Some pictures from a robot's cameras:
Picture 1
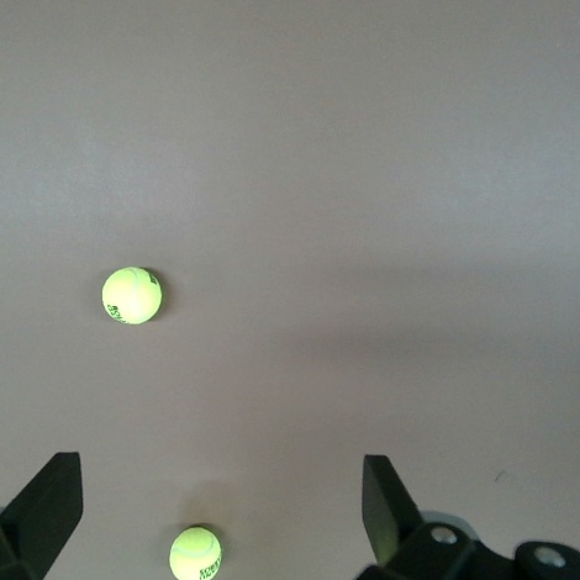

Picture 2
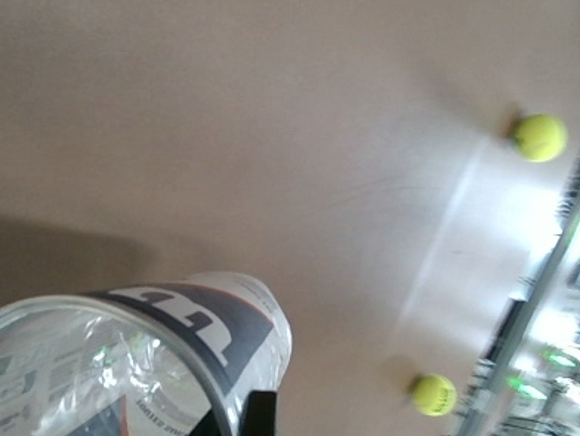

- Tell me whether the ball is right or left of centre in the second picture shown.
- right
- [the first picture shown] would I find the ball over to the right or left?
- left
